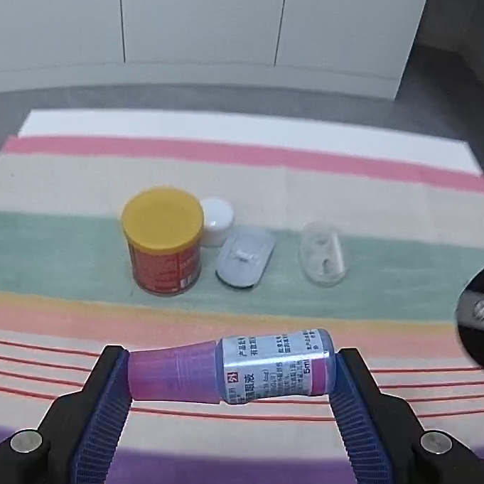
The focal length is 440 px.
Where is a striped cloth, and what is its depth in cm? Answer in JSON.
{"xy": [302, 179], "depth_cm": 41.6}
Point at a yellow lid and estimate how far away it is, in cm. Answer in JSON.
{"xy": [163, 240], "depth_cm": 28.4}
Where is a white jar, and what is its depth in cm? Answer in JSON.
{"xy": [216, 218], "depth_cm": 34.7}
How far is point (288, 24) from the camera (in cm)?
116.2
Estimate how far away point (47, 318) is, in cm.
30.6
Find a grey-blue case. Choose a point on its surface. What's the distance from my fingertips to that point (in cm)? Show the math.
Where the fingertips would meet: pixel (226, 360), depth: about 13.1 cm
Grey-blue case: pixel (245, 258), depth: about 34.0 cm
Forward = object depth - fingertip depth = 34.0 - 13.1 = 20.9 cm
Right of the fingertips: about 1.5 cm
Down from the fingertips: about -2.6 cm
Total distance = sqrt(forward^2 + right^2 + down^2) = sqrt(20.9^2 + 1.5^2 + (-2.6)^2) = 21.1 cm
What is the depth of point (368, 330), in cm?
32.0
